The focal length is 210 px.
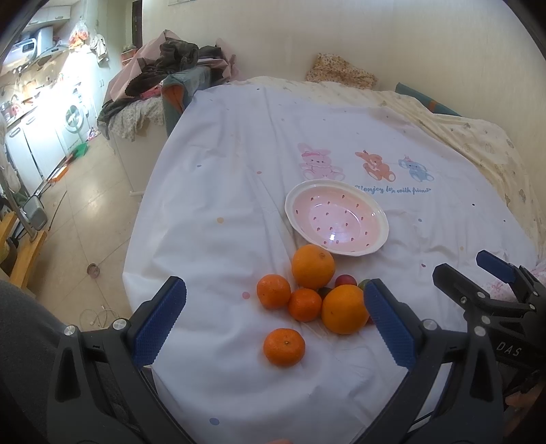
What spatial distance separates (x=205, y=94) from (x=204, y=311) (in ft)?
1.96

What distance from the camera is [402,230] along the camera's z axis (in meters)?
0.37

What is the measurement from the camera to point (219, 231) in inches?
12.21

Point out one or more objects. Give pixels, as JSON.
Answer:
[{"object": "tiled floor", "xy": [85, 219]}]

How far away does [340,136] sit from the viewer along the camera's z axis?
621 millimetres

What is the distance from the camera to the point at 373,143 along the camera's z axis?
617 mm

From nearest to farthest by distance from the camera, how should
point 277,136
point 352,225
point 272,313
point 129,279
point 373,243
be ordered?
point 272,313, point 129,279, point 373,243, point 352,225, point 277,136

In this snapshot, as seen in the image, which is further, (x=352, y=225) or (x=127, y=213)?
(x=127, y=213)

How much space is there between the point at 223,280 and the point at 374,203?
1.065 feet

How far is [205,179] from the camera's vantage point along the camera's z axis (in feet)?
1.31

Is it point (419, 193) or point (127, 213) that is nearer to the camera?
point (419, 193)

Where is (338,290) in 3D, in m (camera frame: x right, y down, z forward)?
(0.078, 0.086, 0.237)

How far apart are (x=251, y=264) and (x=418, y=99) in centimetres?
158.5

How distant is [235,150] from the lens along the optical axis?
1.600 ft

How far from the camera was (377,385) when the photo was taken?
16.9cm

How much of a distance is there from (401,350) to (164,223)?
0.34 meters

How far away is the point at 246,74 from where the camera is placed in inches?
52.43

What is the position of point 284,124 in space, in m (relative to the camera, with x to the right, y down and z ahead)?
(0.033, -0.300, 0.616)
